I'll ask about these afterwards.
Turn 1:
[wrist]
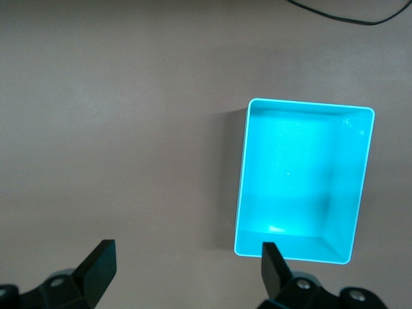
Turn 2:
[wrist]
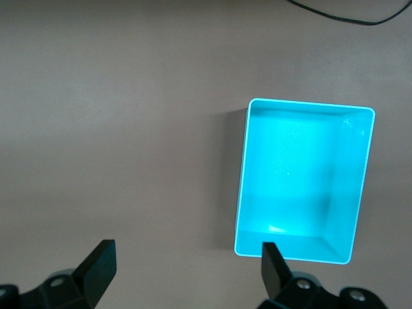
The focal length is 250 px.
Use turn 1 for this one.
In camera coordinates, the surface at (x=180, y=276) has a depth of 0.631 m.
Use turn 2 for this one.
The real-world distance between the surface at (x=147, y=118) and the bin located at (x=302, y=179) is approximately 0.391 m.
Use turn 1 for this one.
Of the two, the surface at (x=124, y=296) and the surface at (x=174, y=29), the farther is the surface at (x=124, y=296).
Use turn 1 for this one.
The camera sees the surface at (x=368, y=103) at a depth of 0.562 m.
